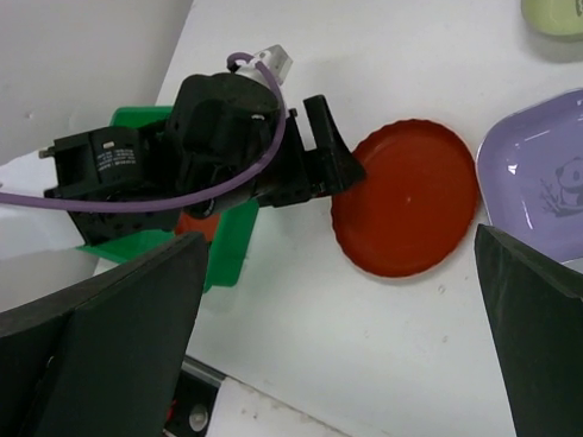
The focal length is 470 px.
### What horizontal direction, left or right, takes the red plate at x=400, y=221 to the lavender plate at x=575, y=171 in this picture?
Right

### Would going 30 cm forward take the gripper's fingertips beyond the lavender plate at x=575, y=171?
Yes

